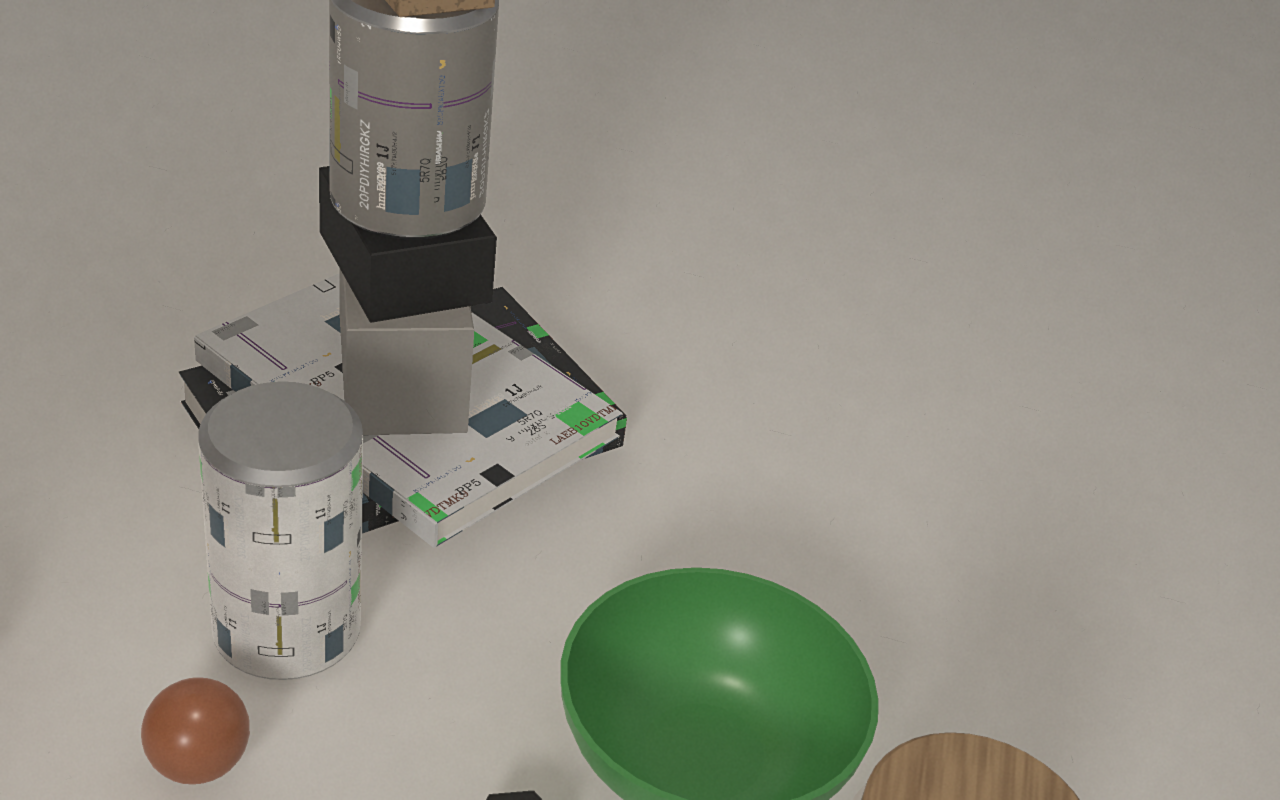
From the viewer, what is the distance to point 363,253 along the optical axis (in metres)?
0.722

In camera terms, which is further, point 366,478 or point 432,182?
point 366,478

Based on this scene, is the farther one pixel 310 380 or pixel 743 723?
pixel 310 380

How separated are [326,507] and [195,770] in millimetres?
116

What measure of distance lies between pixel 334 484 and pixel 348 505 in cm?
1.9

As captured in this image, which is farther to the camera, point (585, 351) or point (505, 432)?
point (585, 351)

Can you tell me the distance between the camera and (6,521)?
29.43 inches

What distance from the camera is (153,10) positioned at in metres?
1.191

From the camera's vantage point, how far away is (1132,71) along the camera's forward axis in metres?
1.318

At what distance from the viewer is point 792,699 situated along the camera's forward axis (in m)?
0.700

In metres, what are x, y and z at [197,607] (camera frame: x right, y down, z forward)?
(-0.204, 0.096, 0.719)

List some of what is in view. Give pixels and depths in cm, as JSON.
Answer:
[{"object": "can", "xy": [410, 117], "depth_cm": 68.1}, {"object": "ball", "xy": [195, 730], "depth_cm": 61.7}]

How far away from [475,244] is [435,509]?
0.126m

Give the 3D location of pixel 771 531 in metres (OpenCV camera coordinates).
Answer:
(0.068, 0.068, 0.807)

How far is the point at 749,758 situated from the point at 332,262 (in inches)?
17.01

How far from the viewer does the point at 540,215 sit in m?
1.024

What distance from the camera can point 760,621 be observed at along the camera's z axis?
2.335ft

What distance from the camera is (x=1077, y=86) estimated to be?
50.43 inches
